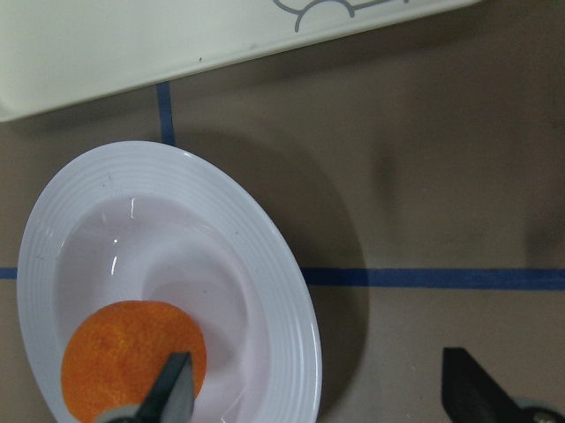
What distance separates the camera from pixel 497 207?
0.616ft

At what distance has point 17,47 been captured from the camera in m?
0.301

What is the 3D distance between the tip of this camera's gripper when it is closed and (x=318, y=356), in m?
0.039

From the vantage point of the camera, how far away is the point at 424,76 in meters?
0.194

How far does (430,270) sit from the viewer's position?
0.203 meters

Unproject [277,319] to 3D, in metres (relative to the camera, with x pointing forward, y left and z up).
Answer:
(0.206, 0.003, -0.054)

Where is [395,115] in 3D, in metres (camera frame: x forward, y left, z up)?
(0.201, -0.055, 0.048)

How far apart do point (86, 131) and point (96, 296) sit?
11.4 cm

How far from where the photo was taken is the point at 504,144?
18.4 centimetres

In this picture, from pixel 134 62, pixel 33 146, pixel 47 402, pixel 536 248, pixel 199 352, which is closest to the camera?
pixel 536 248

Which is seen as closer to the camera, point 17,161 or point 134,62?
point 134,62

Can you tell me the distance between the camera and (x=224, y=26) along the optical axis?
23.2 centimetres

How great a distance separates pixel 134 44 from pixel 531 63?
221mm

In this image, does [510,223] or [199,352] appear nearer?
[510,223]

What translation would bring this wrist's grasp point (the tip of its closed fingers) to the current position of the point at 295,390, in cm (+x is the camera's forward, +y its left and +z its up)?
(4.6, 0.6, -3.2)

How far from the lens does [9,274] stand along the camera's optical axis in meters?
0.342

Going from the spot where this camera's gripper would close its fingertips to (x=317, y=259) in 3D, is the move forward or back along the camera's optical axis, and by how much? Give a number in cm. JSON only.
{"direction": "forward", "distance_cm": 6.6}

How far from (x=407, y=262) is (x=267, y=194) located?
0.278ft

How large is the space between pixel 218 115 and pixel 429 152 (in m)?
0.120

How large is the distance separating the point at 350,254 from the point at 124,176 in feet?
0.441

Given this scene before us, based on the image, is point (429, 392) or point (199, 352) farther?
point (199, 352)

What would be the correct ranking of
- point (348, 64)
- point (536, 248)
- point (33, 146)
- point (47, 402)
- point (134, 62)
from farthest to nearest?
1. point (33, 146)
2. point (47, 402)
3. point (134, 62)
4. point (348, 64)
5. point (536, 248)

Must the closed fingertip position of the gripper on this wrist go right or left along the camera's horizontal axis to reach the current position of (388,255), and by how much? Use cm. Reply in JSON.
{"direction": "right", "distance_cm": 4.2}

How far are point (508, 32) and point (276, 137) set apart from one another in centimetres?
11.9

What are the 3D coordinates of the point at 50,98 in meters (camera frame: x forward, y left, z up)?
(0.293, 0.167, 0.083)

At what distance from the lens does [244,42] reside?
22.8cm

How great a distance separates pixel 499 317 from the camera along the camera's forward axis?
0.631 ft
